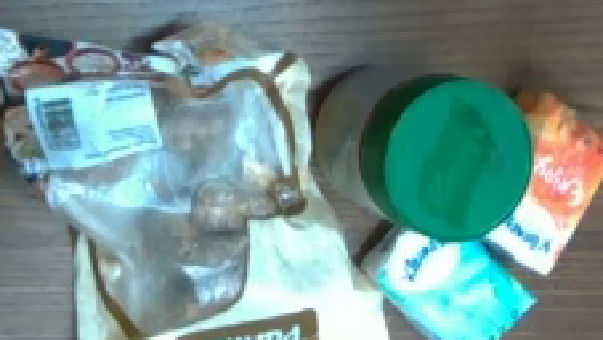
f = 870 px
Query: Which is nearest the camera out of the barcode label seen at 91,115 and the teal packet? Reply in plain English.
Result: Closer: the barcode label
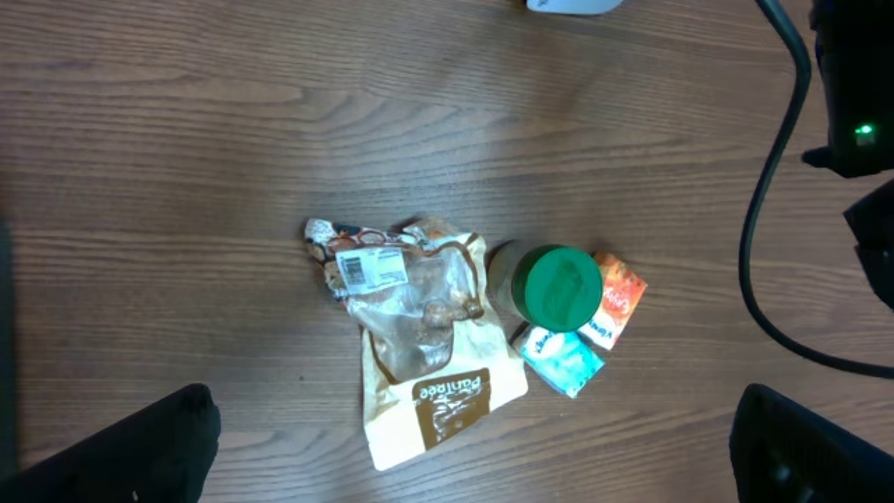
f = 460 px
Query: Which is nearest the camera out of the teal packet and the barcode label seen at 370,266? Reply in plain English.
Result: Closer: the barcode label
